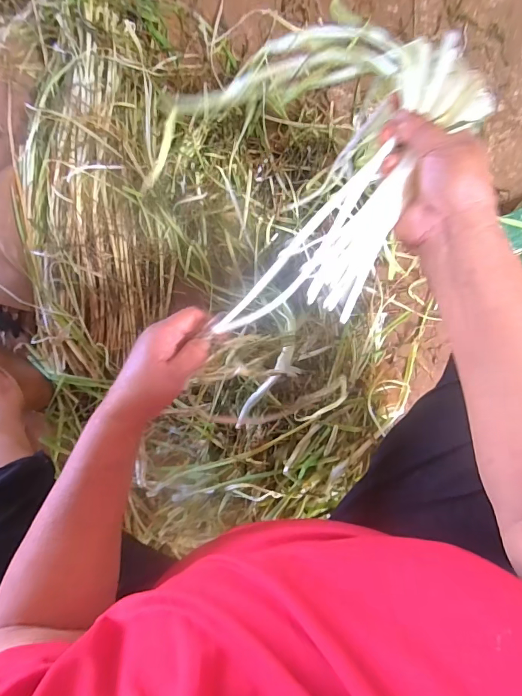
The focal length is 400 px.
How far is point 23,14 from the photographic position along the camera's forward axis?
2.598ft

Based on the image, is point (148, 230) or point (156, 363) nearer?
point (156, 363)

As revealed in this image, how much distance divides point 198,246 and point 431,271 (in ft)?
1.709

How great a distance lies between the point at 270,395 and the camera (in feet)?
2.065

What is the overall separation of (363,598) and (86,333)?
25.11 inches

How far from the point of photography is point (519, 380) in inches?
10.17

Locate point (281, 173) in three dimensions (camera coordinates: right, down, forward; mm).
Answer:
(36, -317, 734)

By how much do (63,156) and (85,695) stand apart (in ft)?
2.438

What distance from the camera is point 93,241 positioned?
69.9 cm

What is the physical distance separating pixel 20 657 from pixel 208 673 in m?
0.134

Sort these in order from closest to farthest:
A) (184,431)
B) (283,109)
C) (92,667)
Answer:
(92,667), (184,431), (283,109)

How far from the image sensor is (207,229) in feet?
2.397

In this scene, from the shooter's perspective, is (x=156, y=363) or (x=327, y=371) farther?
(x=327, y=371)

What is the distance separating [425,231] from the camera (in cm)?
28.1

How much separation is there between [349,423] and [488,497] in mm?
313

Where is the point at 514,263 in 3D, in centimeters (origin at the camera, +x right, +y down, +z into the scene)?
(16.9, -5.7, 27.0)

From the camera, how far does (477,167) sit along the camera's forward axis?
10.39 inches

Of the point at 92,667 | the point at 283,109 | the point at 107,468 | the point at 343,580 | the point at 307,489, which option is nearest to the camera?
the point at 92,667

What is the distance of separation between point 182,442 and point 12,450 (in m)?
0.264

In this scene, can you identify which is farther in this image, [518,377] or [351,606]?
[518,377]

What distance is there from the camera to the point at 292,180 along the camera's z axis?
0.730 metres

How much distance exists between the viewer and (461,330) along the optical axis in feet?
0.937

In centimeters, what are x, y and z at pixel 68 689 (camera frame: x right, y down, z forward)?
(-9.1, 16.1, 19.0)
